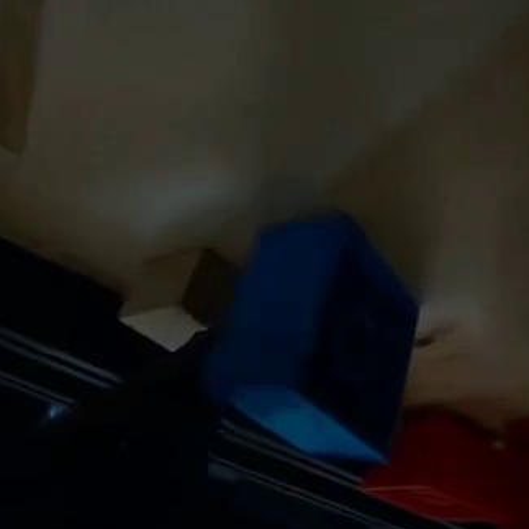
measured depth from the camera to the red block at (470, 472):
13.5 centimetres
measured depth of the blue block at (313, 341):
7.8 centimetres
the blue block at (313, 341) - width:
3.4 centimetres
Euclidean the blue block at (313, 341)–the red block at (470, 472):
7.9 centimetres
